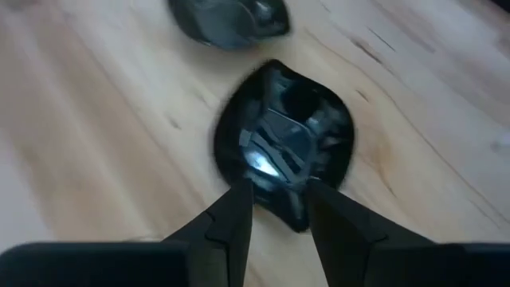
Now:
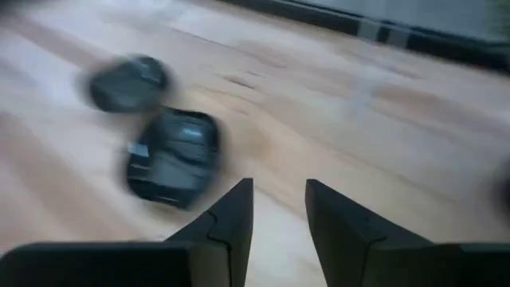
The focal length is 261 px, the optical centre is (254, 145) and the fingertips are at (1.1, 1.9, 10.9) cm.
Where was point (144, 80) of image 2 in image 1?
[246, 6]
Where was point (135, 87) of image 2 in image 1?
[232, 14]
